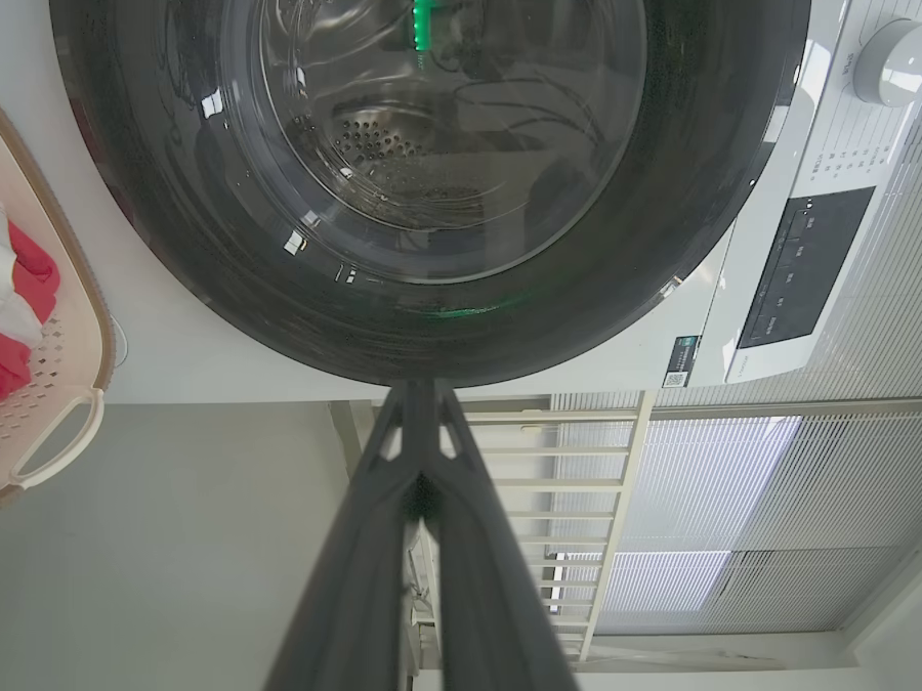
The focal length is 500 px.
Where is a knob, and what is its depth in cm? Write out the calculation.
Pixel: (904, 54)
Opposite edges: (890, 105), (909, 19)
Size in the image = √((909 − 890)² + (105 − 19)²) = 88 px
True size ≈ 5.6 cm
Distance = focal length × true size ÷ size in the image = 500 × 5.6 ÷ 88 = 31.8 cm
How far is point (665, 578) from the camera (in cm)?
263.2
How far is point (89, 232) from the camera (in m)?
0.444
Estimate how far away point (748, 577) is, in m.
2.605
